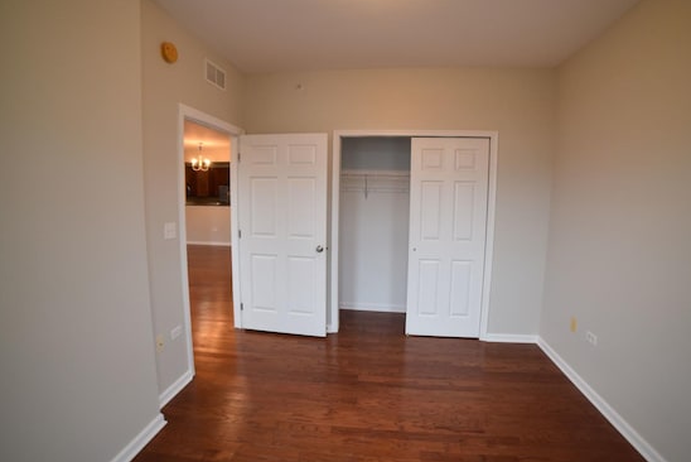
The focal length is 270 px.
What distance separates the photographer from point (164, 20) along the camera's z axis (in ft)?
6.04

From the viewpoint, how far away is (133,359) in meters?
1.58

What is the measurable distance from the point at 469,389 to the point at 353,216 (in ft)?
6.94

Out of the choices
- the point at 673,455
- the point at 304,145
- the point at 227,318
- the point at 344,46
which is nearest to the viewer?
the point at 673,455

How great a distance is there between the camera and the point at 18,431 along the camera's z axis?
111 cm

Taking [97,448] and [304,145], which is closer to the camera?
[97,448]

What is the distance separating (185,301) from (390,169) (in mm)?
2450

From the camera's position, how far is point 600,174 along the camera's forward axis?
1.86 meters

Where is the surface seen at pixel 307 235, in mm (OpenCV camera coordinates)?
(-368, 41, 2703)

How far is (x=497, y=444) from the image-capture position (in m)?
1.54

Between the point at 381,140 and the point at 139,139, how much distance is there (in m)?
2.37

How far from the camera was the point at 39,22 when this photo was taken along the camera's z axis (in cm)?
112

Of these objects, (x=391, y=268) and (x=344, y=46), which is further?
(x=391, y=268)

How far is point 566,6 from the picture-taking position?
1633mm

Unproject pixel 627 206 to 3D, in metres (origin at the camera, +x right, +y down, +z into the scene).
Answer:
(1.82, -0.16, 1.64)

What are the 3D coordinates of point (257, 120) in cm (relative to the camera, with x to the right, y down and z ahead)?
(-89, -114, 281)

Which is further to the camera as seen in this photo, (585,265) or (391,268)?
(391,268)

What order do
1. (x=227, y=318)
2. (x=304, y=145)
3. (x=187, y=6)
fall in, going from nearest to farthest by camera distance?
(x=187, y=6)
(x=304, y=145)
(x=227, y=318)

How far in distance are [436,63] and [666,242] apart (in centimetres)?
212

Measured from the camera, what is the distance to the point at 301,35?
2.09 meters

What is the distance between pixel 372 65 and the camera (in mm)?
2511

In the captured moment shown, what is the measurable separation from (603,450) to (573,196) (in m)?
1.74

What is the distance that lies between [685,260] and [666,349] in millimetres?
495
